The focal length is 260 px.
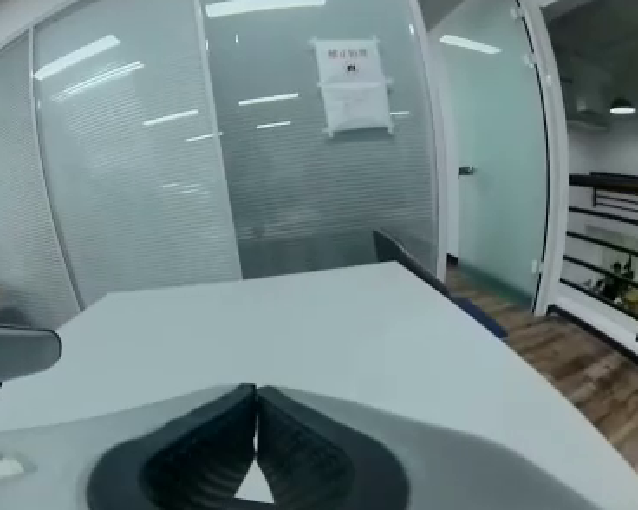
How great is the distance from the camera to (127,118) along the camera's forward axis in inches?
41.56

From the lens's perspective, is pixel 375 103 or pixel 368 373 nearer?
pixel 368 373

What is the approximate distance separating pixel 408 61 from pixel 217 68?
3.309 ft

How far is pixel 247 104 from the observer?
117.2 centimetres

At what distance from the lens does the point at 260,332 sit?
53.0 centimetres

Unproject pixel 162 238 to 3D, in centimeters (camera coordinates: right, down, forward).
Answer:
(-85.2, -9.5, 126.6)

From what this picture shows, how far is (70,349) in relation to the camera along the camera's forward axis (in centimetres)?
42.6

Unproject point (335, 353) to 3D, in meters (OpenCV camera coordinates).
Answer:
(0.033, 0.172, 0.457)

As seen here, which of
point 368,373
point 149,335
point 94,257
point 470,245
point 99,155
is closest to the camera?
point 368,373

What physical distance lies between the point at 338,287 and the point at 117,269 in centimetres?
134.8

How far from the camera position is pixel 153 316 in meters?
0.60

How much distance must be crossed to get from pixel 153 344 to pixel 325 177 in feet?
3.68

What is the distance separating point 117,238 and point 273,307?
3.941ft

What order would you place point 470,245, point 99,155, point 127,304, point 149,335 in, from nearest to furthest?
point 149,335
point 127,304
point 99,155
point 470,245

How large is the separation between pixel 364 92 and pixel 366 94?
0.01m

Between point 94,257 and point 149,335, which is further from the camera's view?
point 94,257

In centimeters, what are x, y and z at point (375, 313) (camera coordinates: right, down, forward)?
(12.6, 12.7, 58.6)

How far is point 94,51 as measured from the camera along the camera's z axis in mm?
896

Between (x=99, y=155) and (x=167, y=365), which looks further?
(x=99, y=155)

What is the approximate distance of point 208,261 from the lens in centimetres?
134.7

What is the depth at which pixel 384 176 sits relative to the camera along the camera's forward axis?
140.3cm

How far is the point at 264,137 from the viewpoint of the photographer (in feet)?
4.04

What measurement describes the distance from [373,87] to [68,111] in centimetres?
171.4
